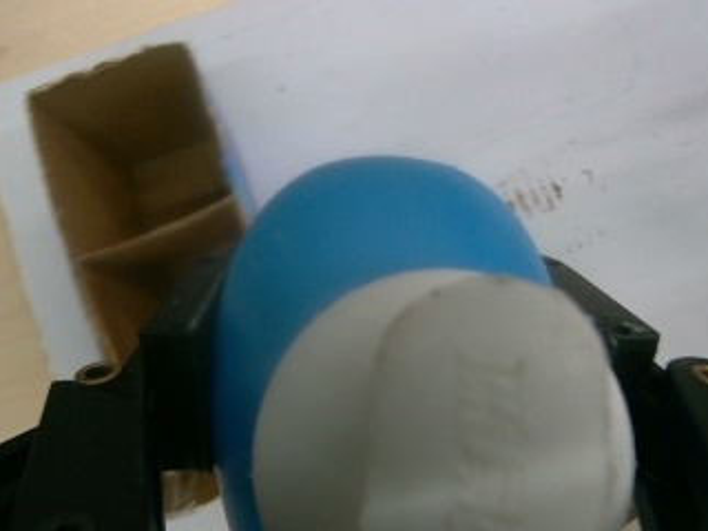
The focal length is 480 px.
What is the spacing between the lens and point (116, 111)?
31.6 centimetres

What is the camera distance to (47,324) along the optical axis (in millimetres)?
418

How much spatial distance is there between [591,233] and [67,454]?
1.539 feet

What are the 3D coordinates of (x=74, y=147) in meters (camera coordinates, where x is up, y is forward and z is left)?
(0.078, 0.305, 0.185)

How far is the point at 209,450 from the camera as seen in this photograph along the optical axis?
0.08 m

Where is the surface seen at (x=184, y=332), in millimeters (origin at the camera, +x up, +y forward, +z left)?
(-11, 75, 27)

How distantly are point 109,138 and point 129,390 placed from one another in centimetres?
33.3

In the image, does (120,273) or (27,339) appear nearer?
(120,273)

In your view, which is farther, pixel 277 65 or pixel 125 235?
pixel 277 65

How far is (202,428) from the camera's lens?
7.8 cm

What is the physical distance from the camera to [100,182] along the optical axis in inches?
13.12

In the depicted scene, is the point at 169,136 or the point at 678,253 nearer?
the point at 169,136

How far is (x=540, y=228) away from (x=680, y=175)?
0.14 meters

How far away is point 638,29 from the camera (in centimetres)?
46.1

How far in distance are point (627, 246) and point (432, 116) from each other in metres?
0.21

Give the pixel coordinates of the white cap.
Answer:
(443,408)

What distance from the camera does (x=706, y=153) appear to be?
18.13 inches

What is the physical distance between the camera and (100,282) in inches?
10.84
